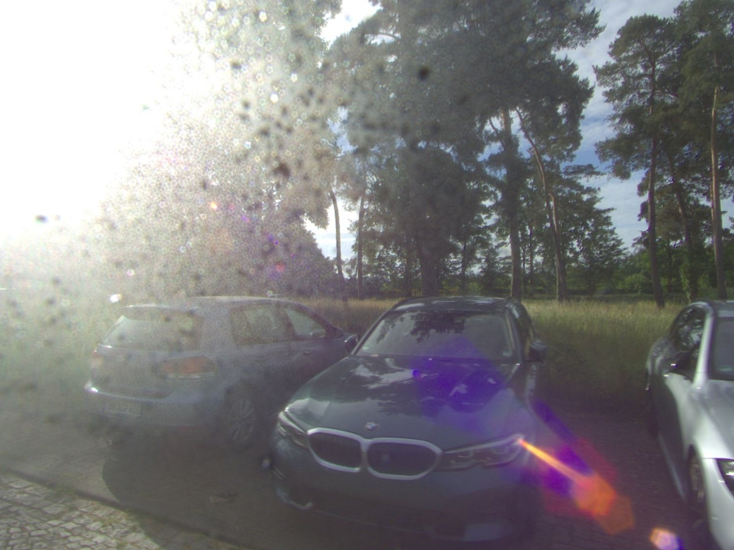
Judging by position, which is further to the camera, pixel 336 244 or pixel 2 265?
pixel 2 265

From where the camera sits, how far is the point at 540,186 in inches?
2072

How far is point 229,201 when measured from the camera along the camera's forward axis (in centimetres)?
2279

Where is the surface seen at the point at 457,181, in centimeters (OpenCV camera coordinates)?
(173, -174, 951)

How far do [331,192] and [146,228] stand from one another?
26.2 meters

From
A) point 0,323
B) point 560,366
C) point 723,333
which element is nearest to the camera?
point 723,333

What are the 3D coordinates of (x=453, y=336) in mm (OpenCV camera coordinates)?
(1086, 752, 6125)

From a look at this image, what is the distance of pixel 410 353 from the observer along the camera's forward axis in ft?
17.4

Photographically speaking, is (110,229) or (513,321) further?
(110,229)

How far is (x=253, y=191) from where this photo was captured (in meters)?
23.7

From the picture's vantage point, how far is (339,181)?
8.42m

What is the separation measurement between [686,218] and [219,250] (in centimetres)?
4116

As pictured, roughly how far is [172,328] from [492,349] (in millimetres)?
3295

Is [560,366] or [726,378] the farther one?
[560,366]

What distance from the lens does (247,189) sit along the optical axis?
23.1 m

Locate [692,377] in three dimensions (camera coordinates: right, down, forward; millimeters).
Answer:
(2313, 700, 3564)

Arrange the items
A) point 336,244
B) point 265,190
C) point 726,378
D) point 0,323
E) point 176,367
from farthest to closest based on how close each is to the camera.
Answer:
1. point 336,244
2. point 265,190
3. point 0,323
4. point 176,367
5. point 726,378

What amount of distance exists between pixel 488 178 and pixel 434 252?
6.74 ft

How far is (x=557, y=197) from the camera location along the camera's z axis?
174 ft

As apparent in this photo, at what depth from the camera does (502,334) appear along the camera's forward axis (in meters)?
4.97

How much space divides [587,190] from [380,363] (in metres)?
52.2

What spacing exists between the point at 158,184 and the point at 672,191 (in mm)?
39875

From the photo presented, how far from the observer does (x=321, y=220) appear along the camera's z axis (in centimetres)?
2295
